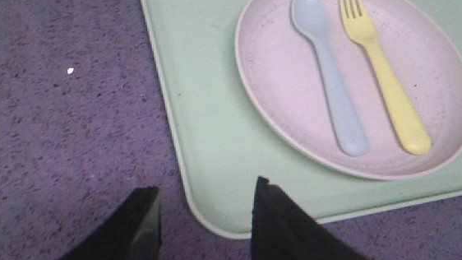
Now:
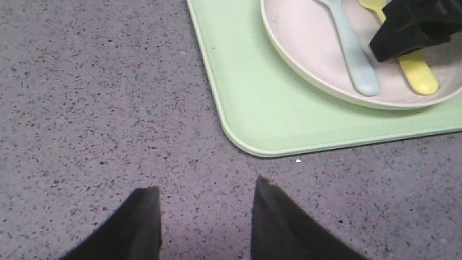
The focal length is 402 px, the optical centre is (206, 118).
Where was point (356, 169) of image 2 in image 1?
hidden
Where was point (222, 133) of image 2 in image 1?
[186, 207]
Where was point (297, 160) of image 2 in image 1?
hidden
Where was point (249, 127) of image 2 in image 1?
[218, 197]
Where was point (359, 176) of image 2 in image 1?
hidden
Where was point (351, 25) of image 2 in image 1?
[337, 66]
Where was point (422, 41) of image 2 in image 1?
moved
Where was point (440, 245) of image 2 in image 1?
out of view
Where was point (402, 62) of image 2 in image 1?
[392, 112]
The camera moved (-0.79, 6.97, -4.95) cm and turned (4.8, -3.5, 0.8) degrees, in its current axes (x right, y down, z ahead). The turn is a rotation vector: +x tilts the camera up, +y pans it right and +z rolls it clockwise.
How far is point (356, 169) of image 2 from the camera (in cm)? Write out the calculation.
In image 1: hidden, so can't triangulate
Depth by eye ≈ 30.9 cm
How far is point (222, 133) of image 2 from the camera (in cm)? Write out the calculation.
In image 1: (186, 207)
Lens distortion: small
Corrected for the turn = (186, 207) rotated by (-4.8, 3.5, -0.8) degrees = (212, 243)
Shift in y = 243 - 133 = 110 px
Pixels from centre = 243 - 118 = 125 px
Depth = (focal length × move down - pixels from centre × move ahead) / shift = (402 × 6.97 - 125 × (-4.95)) / 110 = (2801.94 - (-618.75)) / 110 = 3420.69 / 110 = 31.1 cm
